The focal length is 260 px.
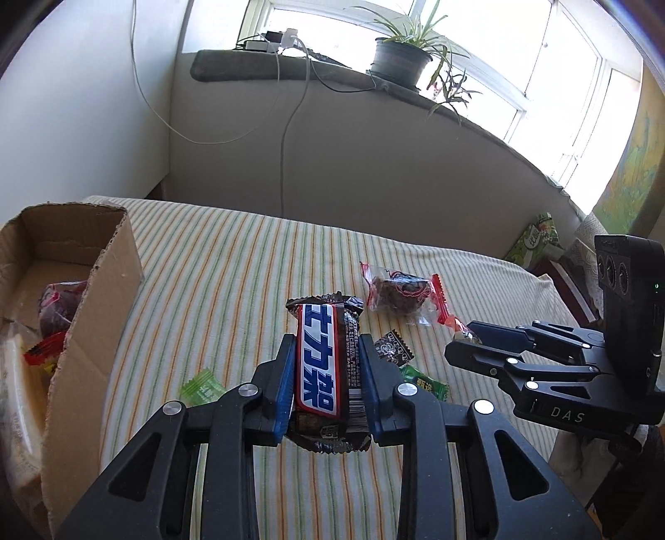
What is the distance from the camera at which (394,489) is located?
112 mm

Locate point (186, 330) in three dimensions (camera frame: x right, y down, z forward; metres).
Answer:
(-0.097, 0.038, 0.156)

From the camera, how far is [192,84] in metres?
0.385

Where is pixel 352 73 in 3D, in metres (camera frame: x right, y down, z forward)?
(0.053, -0.422, 0.409)

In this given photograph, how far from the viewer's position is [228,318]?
0.173 metres

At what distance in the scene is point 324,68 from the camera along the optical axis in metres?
0.398

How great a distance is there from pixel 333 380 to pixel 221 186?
0.599 meters

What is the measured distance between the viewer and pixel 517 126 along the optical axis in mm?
1098

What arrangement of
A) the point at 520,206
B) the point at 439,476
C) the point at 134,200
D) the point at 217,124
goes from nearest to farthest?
the point at 439,476
the point at 134,200
the point at 217,124
the point at 520,206

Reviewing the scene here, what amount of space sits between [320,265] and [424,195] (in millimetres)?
520

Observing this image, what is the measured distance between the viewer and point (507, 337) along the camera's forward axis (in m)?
0.159

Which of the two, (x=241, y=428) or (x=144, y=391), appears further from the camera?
(x=144, y=391)

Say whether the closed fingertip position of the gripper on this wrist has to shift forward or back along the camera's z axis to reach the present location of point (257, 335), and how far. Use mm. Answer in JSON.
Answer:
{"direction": "forward", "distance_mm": 40}

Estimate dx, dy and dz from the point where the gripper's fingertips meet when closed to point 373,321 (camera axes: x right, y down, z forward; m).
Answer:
(0.039, 0.003, 0.077)

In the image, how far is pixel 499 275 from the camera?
0.320 metres

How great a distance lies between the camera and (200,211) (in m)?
0.244

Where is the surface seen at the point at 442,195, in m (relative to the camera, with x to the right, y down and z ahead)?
(0.321, -0.222, 0.634)

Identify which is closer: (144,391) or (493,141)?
(144,391)

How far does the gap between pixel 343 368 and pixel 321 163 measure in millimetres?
539

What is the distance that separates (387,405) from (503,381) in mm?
96

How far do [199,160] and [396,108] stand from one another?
0.474 meters

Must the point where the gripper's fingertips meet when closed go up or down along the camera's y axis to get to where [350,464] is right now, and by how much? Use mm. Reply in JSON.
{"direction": "down", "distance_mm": 79}

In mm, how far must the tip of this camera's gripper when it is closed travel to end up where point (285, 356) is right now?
35

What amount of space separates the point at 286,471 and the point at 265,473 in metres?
0.012

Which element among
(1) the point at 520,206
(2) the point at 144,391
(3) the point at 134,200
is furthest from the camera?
(1) the point at 520,206

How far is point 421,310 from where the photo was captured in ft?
0.689

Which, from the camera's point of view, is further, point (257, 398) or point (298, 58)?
point (298, 58)
